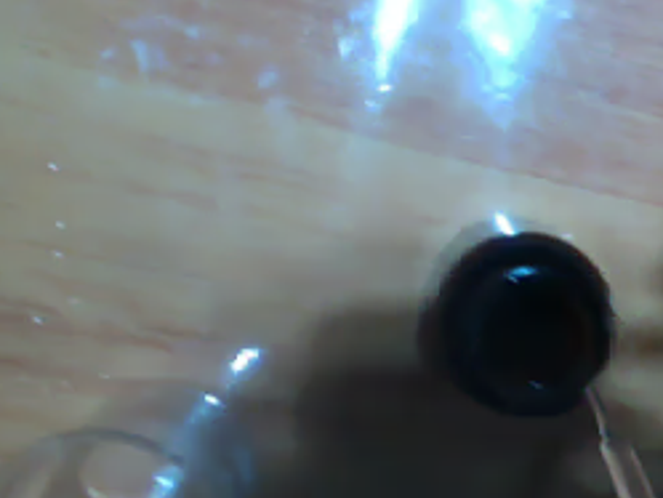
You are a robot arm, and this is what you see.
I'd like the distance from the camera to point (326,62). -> 37.6 cm
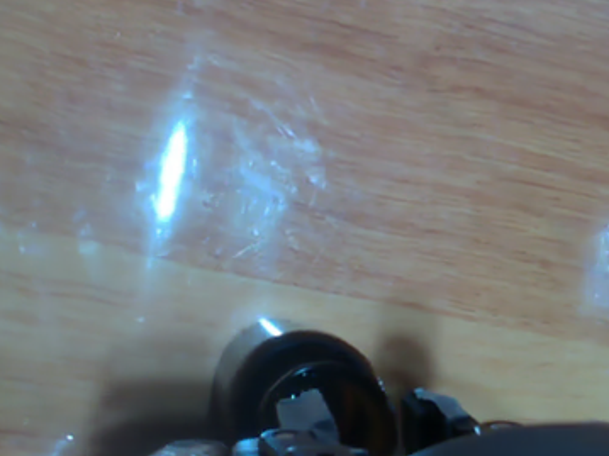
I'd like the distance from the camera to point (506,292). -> 34.8 cm
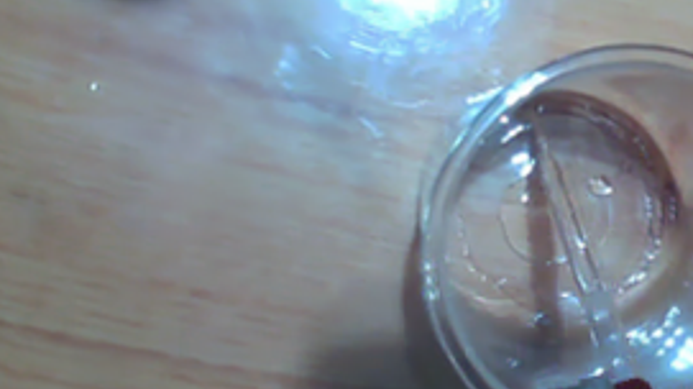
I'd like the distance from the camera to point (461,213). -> 31.6 cm
